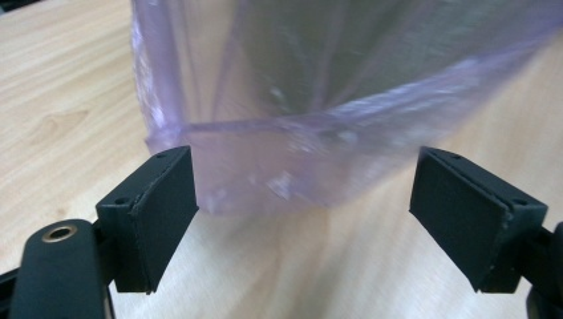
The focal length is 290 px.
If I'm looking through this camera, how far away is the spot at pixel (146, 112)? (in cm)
19.6
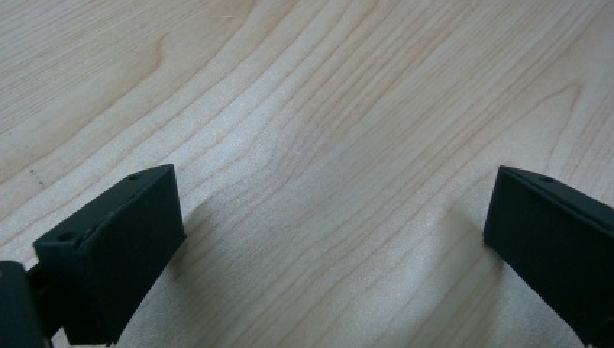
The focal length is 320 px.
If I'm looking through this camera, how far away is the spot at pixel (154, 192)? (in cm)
7.5
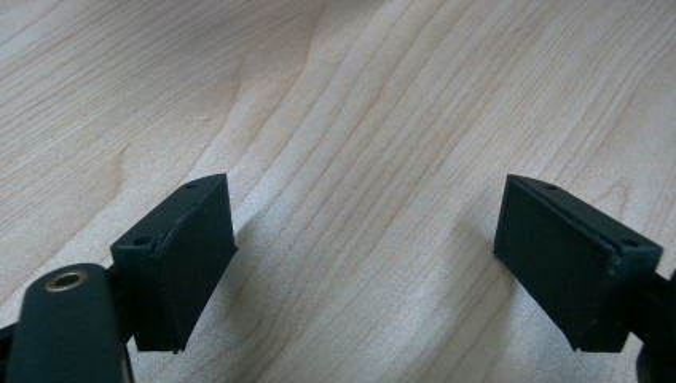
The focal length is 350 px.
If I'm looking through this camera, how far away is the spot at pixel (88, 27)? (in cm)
14.4
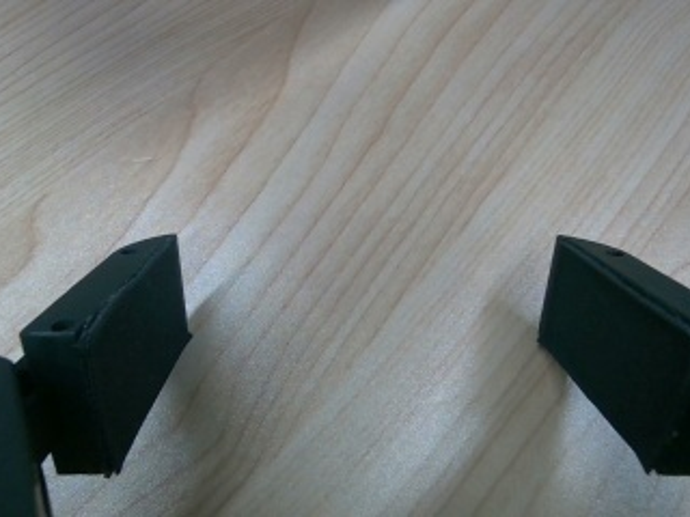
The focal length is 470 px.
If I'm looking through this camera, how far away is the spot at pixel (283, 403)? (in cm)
9.7
